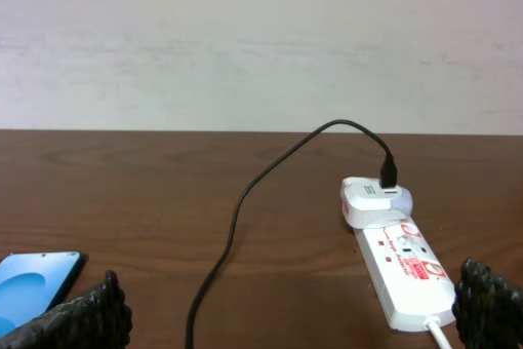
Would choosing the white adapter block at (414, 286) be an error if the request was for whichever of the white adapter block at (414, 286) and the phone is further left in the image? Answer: Yes.
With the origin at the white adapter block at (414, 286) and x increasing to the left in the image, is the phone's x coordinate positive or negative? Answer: Positive.
